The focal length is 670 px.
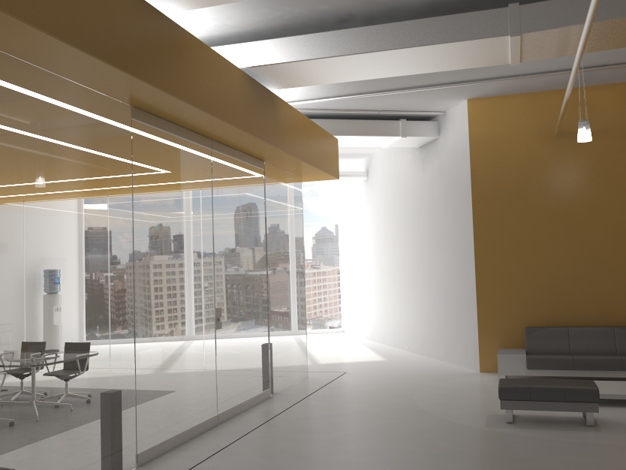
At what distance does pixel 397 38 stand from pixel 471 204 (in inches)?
182

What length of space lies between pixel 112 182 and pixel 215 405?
10.0 feet

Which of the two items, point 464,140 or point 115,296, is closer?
point 115,296

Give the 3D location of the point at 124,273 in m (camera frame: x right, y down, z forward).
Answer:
(-1.67, 0.34, 5.87)

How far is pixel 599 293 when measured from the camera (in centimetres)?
1044

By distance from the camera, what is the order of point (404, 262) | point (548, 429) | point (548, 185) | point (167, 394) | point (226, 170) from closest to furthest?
point (167, 394)
point (548, 429)
point (226, 170)
point (548, 185)
point (404, 262)

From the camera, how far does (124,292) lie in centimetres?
586

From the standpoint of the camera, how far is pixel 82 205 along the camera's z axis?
5.33 meters

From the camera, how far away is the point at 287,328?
1001cm

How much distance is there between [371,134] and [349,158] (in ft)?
15.1

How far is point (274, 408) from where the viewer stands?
27.6 feet

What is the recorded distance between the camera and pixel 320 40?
7314 millimetres

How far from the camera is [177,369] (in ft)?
22.1

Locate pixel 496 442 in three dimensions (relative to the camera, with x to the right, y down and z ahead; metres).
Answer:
(1.77, 2.01, 6.49)

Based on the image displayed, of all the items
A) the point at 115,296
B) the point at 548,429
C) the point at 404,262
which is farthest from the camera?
the point at 404,262

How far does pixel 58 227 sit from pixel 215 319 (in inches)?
114

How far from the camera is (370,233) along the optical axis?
16.3 metres

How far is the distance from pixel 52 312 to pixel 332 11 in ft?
14.2

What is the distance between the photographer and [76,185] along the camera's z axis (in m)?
5.27

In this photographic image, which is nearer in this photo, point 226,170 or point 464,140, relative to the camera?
point 226,170

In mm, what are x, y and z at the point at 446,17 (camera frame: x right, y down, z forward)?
(1379, -2252, 6932)

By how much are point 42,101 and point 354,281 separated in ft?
43.5
